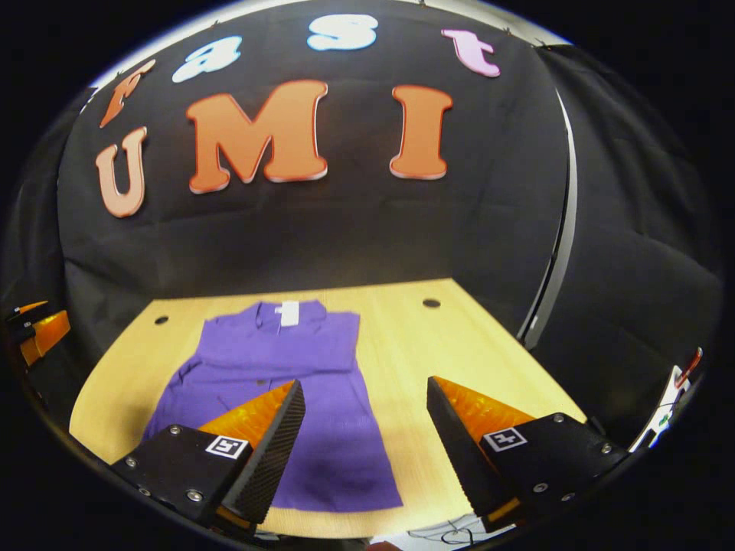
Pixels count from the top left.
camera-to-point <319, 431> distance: 29.5 cm
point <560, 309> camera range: 74.2 cm
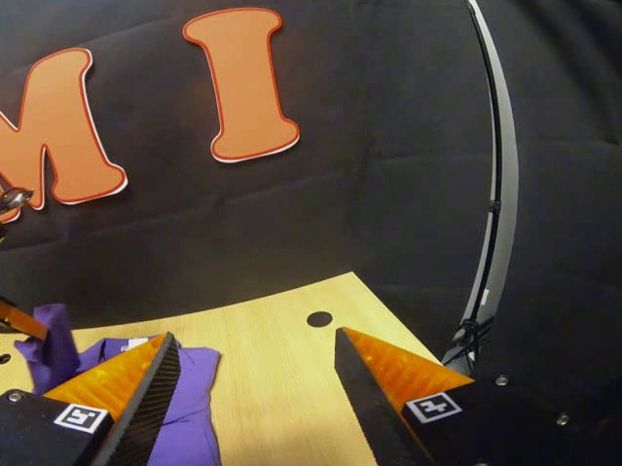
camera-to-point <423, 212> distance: 70.6 cm
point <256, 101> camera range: 47.4 cm
